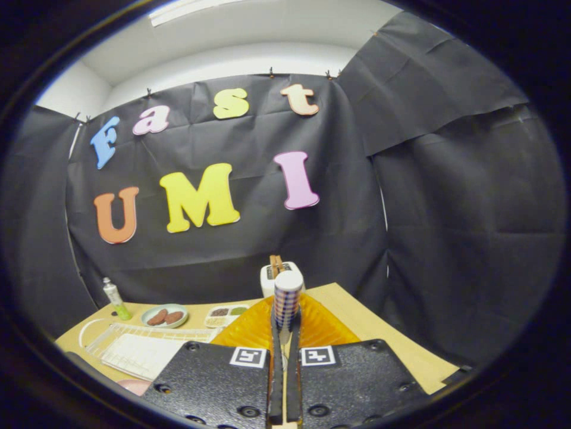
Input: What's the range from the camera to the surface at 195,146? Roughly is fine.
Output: 81 centimetres.
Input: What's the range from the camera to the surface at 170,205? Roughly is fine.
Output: 77 centimetres.
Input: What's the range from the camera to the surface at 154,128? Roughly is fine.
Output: 75 centimetres.
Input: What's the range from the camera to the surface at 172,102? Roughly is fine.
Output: 77 centimetres.
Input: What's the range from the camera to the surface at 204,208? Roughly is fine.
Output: 81 centimetres.
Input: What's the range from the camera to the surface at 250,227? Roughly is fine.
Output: 84 centimetres.
